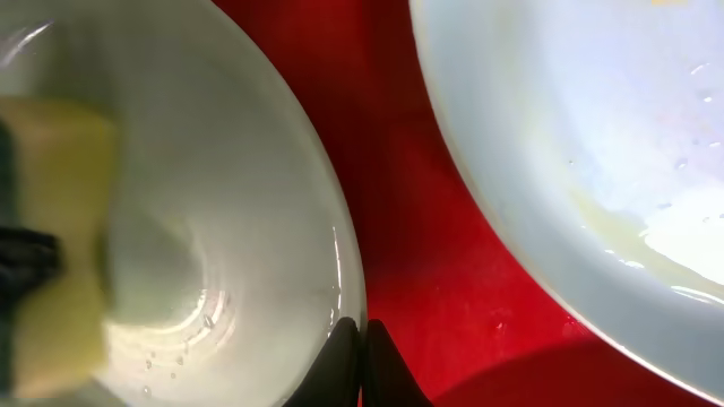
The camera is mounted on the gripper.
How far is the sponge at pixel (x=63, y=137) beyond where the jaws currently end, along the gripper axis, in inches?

1.4 in

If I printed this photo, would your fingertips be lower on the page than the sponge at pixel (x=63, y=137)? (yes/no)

Yes

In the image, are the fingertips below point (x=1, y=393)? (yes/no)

No

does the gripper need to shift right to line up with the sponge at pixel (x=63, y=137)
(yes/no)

No

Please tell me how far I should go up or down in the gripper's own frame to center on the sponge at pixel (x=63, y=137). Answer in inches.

Up 1.7 in

